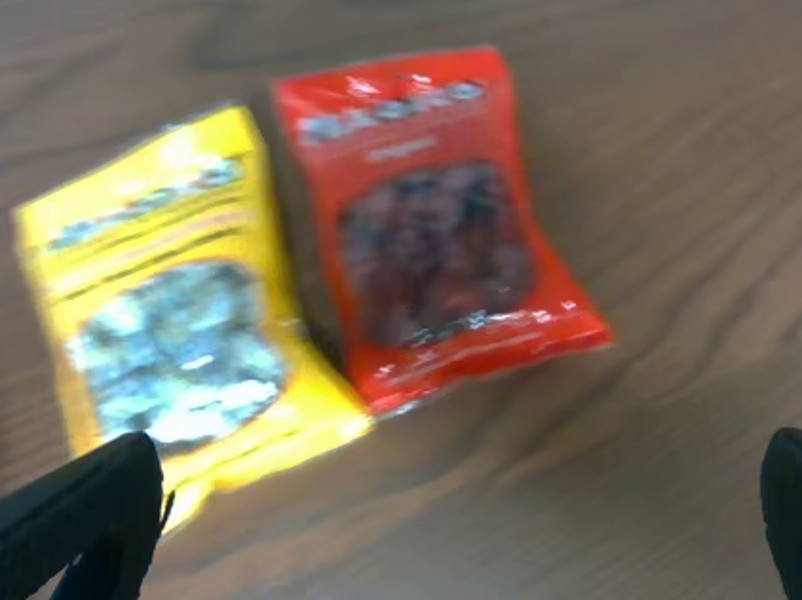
Is a rightward sweep from the image centre the one that risks meeting the yellow packet at (151,251)?
(A) yes
(B) no

B

If a laser pointer's dot moved from the yellow packet at (151,251) to the red packet at (464,306) on a screen displaying this picture, would it travel right or left?
(A) left
(B) right

B

